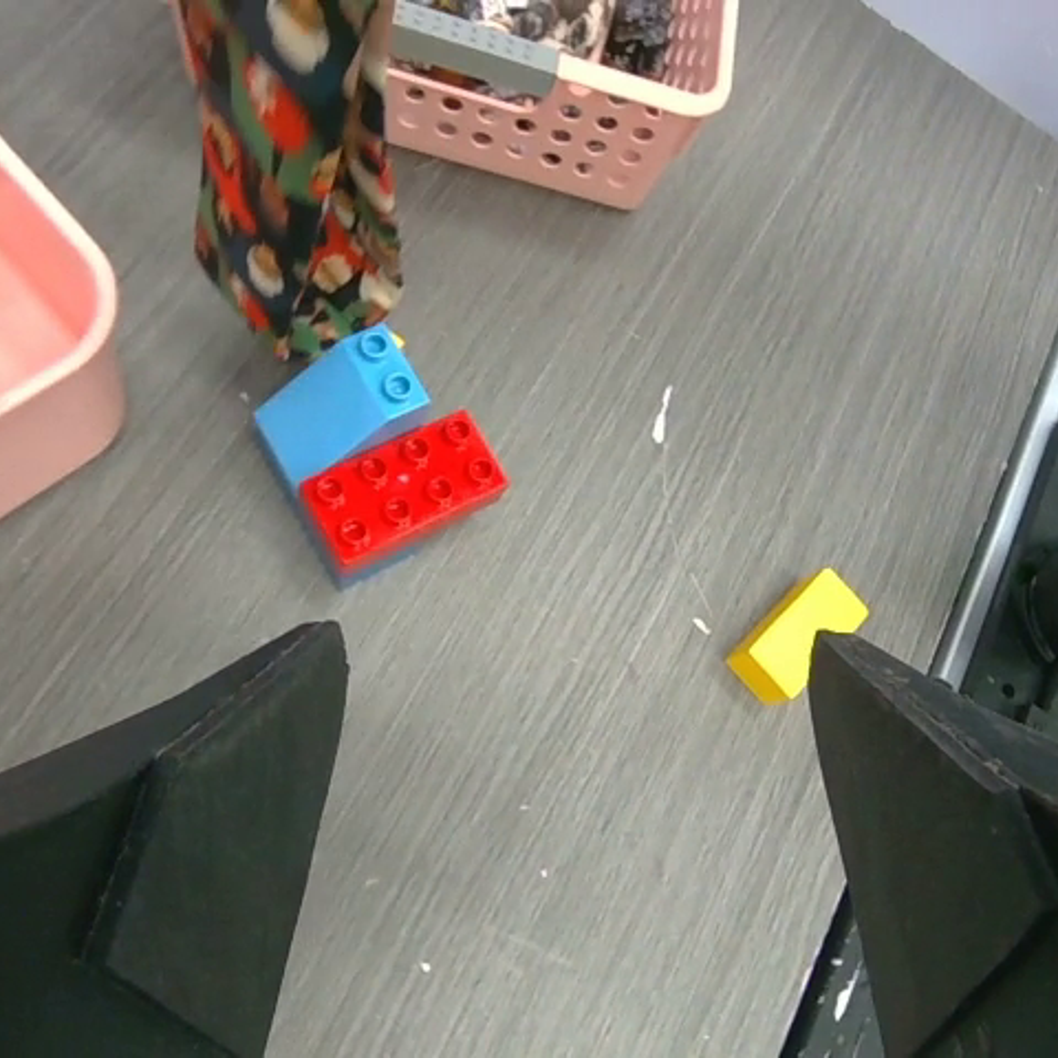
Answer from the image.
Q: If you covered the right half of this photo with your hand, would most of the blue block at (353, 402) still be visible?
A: yes
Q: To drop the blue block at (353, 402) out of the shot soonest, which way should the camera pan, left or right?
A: right
